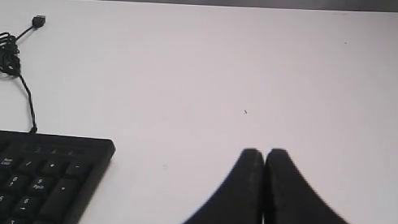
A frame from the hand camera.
The fingertips would come level with the keyboard located at [40, 192] after a forward move of 0.157 m.
The left-right offset of the keyboard located at [40, 192] with respect to the end effector is 0.163 m to the left.
